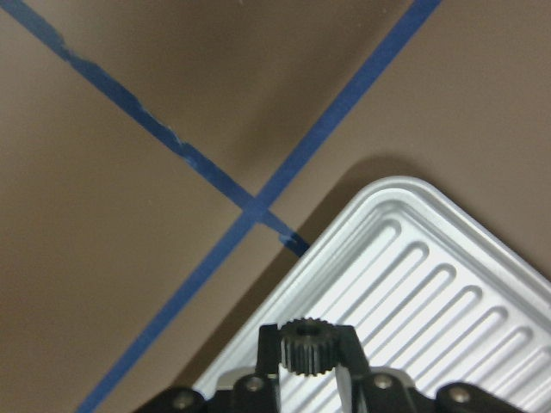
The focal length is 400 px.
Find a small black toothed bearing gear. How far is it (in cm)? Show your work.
Location: (308, 339)
Edge pixels: (281, 346), (337, 346)
Size in the image = 337 - 281 = 56 px
True size ≈ 2.0 cm
Depth = focal length * true size / size in the image = 400 * 2.0 / 56 = 14.3 cm
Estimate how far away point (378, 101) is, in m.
0.202
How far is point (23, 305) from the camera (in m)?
0.251
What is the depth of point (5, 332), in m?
0.257
